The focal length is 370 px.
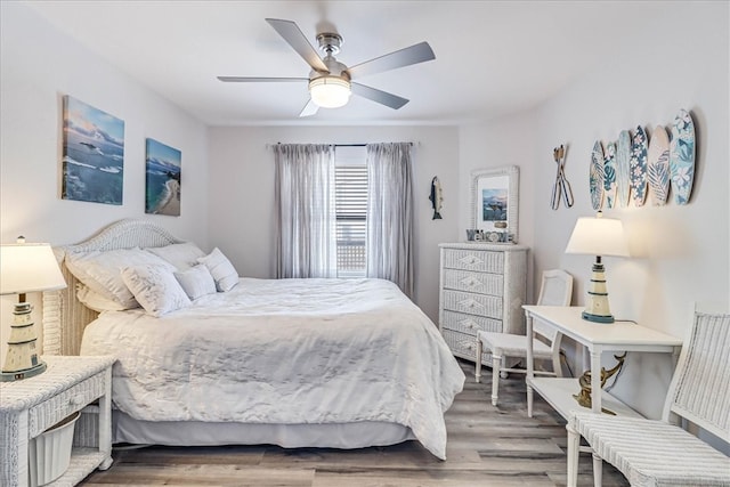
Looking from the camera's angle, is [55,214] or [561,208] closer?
[55,214]

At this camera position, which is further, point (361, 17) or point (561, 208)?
point (561, 208)

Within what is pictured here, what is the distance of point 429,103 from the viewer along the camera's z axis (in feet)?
11.6

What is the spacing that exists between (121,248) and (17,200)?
2.59ft

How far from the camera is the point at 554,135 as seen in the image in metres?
3.31

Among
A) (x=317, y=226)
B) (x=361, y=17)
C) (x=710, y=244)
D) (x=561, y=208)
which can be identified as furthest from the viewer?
(x=317, y=226)

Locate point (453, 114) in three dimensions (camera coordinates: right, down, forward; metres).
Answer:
(0.94, -1.37, 3.88)

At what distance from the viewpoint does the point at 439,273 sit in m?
4.15

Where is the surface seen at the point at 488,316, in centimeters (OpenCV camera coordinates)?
(119, 70, 352)

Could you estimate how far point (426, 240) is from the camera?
14.2 ft

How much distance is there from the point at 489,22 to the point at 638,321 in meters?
2.00

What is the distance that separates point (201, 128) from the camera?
166 inches

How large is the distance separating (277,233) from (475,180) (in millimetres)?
2359

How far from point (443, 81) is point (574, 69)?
0.97 meters

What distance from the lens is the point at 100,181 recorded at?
2.62 m

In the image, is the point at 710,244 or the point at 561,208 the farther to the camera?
the point at 561,208

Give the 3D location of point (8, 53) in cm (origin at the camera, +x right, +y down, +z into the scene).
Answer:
(-189, -101, 194)

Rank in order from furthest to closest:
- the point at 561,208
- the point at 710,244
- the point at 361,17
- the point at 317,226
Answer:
the point at 317,226
the point at 561,208
the point at 361,17
the point at 710,244

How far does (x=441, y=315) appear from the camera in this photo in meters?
3.88

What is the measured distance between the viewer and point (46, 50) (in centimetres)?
218

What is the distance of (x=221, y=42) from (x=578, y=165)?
2.78 metres

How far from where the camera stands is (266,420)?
210cm

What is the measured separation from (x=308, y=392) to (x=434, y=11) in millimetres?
2281
